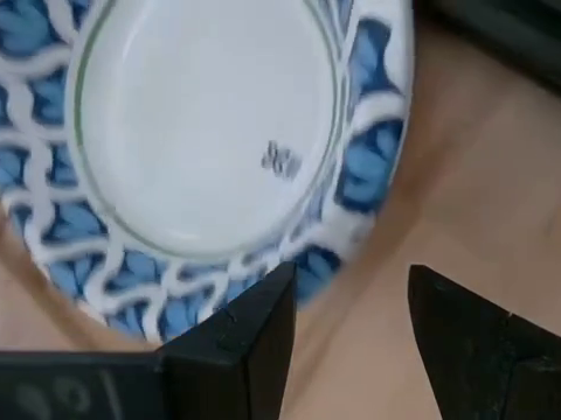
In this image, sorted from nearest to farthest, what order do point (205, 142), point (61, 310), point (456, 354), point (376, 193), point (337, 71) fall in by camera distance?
point (456, 354), point (376, 193), point (337, 71), point (205, 142), point (61, 310)

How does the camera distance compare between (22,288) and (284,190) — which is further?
(22,288)

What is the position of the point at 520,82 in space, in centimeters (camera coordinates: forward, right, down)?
(12.3, 8.3, -4.4)

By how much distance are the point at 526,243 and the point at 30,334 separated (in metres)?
0.298

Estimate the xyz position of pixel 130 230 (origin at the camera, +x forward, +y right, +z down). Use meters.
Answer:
(0.190, -0.072, 0.010)

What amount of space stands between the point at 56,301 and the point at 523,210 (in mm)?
259

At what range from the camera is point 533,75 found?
12.0 cm

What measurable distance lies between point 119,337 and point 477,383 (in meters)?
0.213

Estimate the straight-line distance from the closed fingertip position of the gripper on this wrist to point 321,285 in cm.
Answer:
1.5

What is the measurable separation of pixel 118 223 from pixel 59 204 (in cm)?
2.8

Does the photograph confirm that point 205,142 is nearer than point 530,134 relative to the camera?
No

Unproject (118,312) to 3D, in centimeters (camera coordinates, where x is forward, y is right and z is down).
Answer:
(16.1, -6.6, 4.2)

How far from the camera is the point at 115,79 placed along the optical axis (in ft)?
0.626

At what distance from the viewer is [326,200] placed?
0.380 feet

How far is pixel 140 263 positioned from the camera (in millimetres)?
177

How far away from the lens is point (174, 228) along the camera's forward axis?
0.183 metres

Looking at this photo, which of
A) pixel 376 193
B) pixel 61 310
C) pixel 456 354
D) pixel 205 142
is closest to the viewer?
pixel 456 354

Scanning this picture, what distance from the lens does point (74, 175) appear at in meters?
0.197

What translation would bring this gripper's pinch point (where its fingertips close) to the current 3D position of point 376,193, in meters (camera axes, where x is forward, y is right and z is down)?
(0.002, 0.007, -0.024)

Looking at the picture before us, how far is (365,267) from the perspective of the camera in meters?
0.157

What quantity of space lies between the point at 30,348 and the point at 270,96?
0.790ft

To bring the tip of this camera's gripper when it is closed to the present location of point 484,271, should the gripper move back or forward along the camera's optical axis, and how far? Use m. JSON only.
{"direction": "forward", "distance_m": 0.028}

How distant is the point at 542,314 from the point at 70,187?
0.214 metres

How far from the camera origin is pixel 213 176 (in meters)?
0.176

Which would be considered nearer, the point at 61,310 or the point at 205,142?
the point at 205,142

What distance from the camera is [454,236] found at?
139 mm

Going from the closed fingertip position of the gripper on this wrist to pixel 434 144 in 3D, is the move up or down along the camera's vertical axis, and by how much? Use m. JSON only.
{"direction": "up", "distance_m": 0.044}
